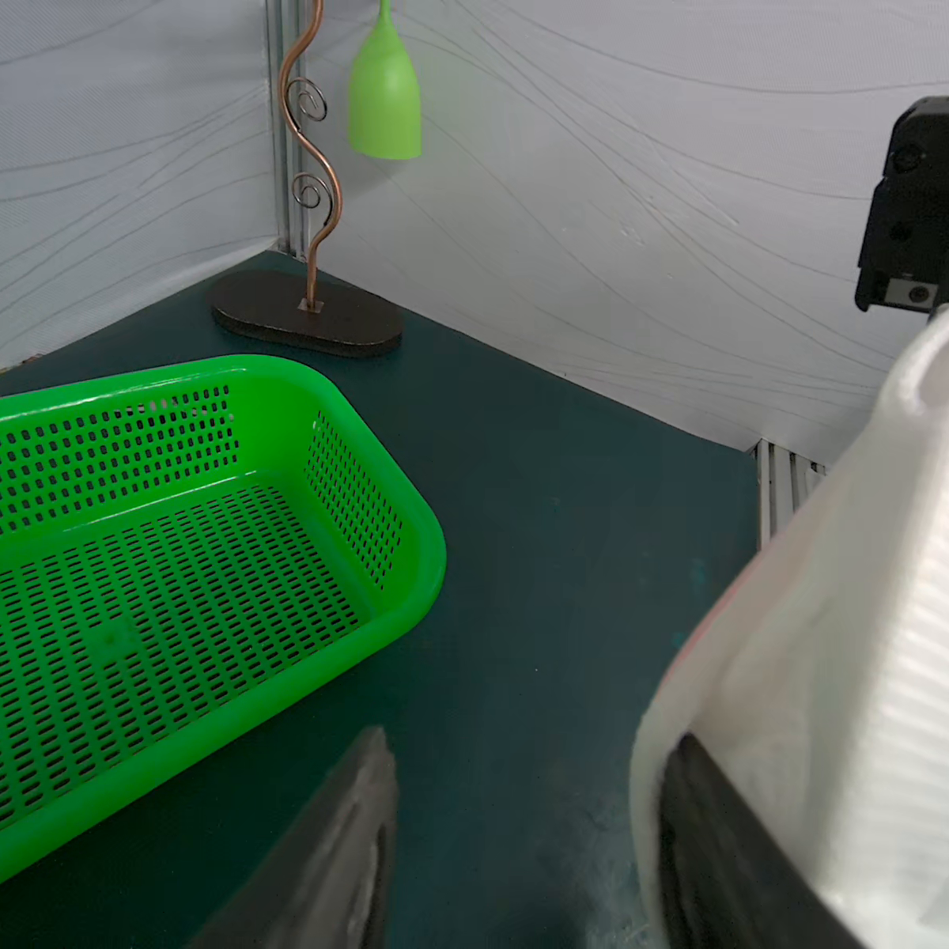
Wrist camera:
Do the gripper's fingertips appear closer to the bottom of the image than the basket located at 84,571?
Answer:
yes
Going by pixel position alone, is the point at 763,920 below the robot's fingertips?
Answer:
yes
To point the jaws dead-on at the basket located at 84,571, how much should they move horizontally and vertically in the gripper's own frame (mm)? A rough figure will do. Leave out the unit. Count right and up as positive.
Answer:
[-306, -144]
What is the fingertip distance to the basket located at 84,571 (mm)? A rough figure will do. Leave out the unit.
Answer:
412
